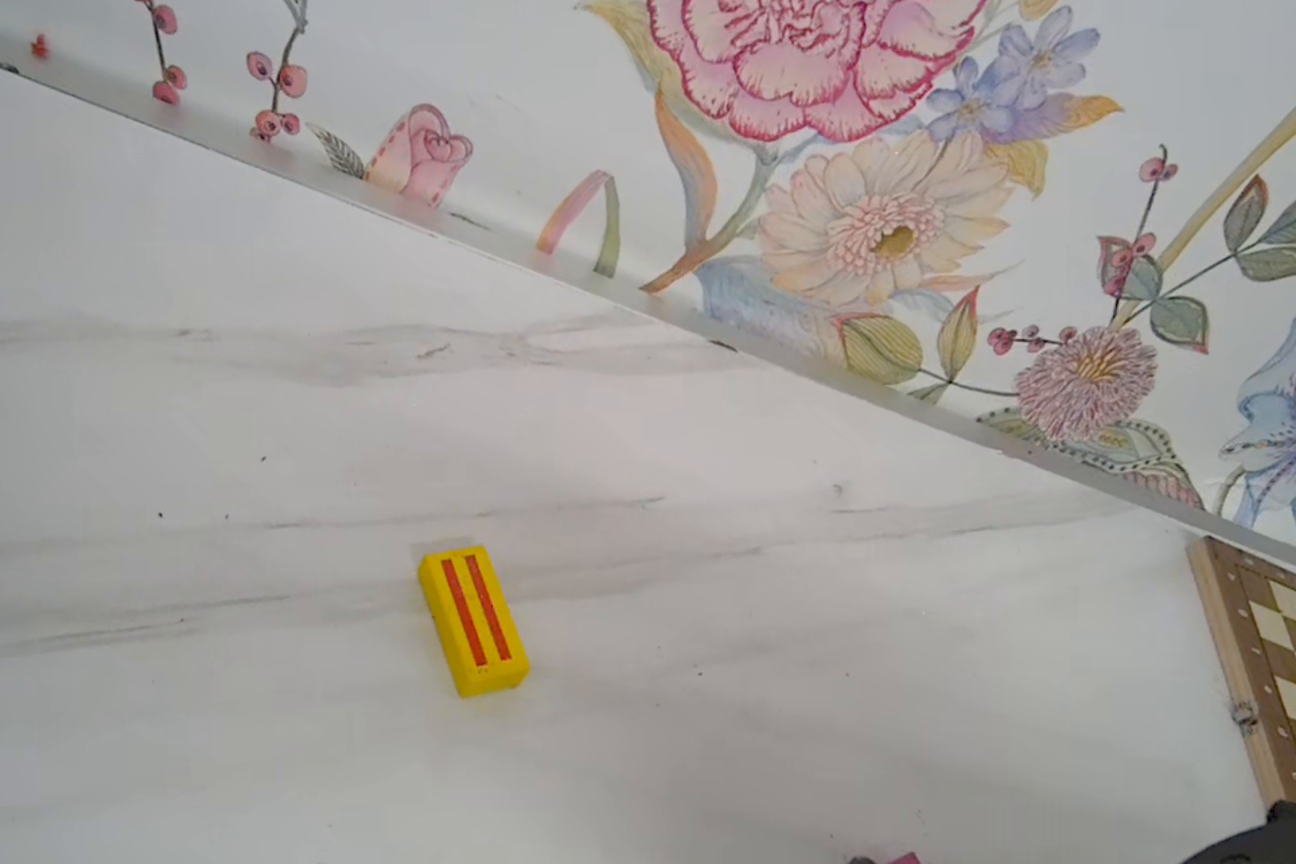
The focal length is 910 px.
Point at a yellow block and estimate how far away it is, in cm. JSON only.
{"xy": [477, 626], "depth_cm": 36.9}
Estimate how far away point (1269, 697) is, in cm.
52.0
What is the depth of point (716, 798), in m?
0.381
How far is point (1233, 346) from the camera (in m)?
0.578
